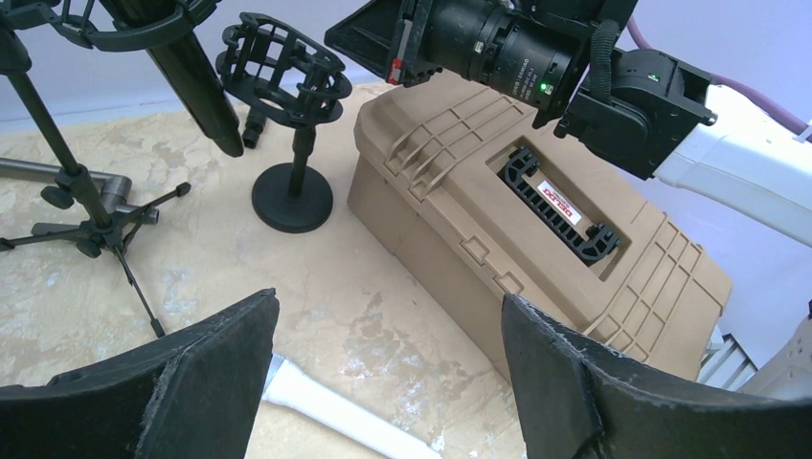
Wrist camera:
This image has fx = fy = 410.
How far away from the fingertips is the clip stand located at (291, 195)? -> 447 millimetres
If the gripper were to line up with the black microphone, would it shift left or right? -> left
need to line the fingers up with the tripod stand located at (97, 236), which way, left or right? -> left
